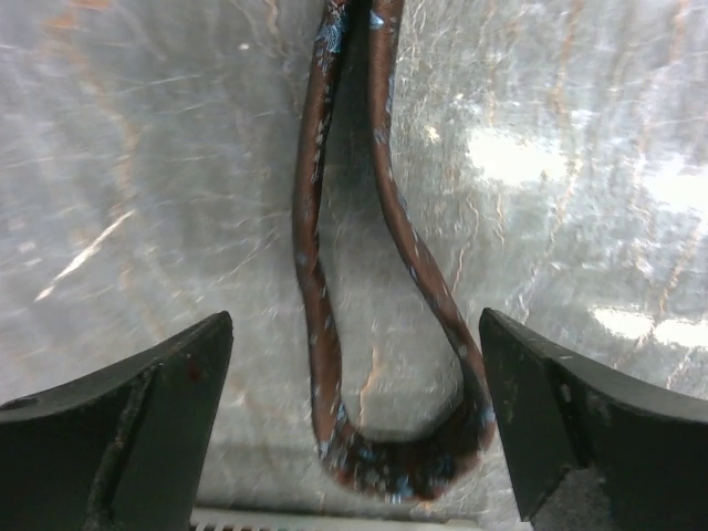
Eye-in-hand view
> Tell me the distance between the point at (x=437, y=60) and the point at (x=387, y=397). Answer in m. Roughly is fine.
0.16 m
> What's the z-distance of the point at (x=210, y=92) from the camera, in m? Roughly is fine.
0.14 m
> Say the depth of the point at (x=437, y=60). Answer in m. Roughly is fine.
0.14 m
> Distance of the point at (x=479, y=499) from the lens, in m? Roughly is fine.
0.27 m
> Does the point at (x=387, y=397) appear closer to the camera than the point at (x=528, y=498) in this picture? Yes or no?
no
